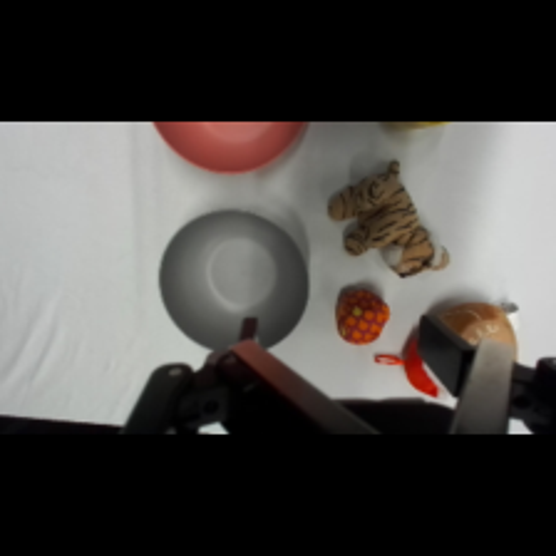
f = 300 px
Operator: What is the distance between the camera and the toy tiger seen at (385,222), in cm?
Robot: About 31.4cm
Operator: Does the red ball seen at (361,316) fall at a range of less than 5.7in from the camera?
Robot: No
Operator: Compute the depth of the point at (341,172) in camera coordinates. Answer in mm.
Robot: About 368mm
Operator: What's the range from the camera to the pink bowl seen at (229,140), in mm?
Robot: About 364mm
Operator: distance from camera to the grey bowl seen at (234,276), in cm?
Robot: About 40.9cm
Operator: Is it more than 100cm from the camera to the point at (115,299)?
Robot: No
